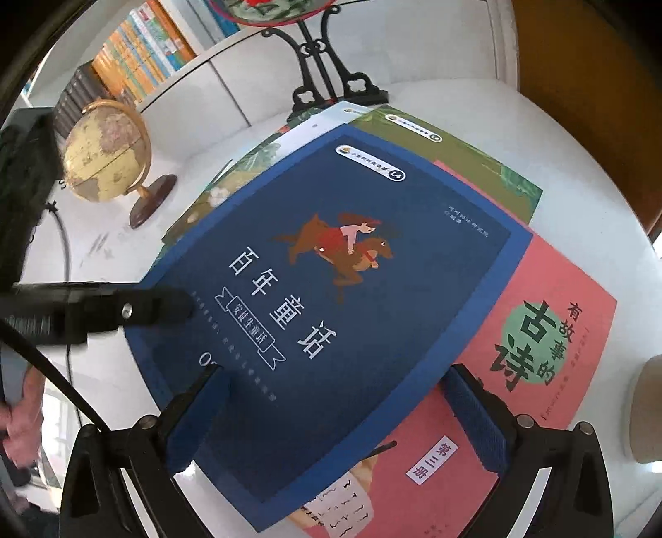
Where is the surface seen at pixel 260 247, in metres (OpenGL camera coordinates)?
(-0.040, 0.024, -0.132)

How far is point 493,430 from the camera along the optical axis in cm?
6.1

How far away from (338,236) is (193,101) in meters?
0.471

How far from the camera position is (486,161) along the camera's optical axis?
0.155m

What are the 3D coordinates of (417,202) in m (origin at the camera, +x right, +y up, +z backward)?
(0.047, 0.051, -0.133)

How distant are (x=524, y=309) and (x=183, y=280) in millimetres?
192

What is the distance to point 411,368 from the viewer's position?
0.101 metres

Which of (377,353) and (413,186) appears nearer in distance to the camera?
(377,353)

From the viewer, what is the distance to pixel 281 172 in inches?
6.17

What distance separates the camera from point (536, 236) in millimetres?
121

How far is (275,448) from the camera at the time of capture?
0.095 metres

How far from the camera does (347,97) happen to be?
0.288m

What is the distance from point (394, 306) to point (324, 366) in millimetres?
41

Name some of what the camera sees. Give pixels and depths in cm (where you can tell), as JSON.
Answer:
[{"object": "dark blue book", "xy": [331, 199], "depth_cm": 14.0}, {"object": "black cable", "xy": [66, 257]}, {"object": "black ornate stand", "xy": [331, 83], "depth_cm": 27.4}, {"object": "green book", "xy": [476, 174], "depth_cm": 15.0}, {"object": "globe", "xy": [108, 153]}, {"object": "pink book", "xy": [538, 331], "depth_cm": 10.1}]

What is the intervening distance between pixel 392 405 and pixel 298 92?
0.403m

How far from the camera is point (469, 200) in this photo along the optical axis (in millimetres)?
130
